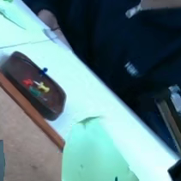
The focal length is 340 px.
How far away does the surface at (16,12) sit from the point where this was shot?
62.6 cm
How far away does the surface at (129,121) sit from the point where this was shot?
71.7 cm
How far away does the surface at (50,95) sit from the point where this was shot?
41.1 cm
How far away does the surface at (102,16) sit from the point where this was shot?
79.4 cm
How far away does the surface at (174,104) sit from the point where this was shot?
20.8 cm
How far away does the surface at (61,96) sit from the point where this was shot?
43.6 cm
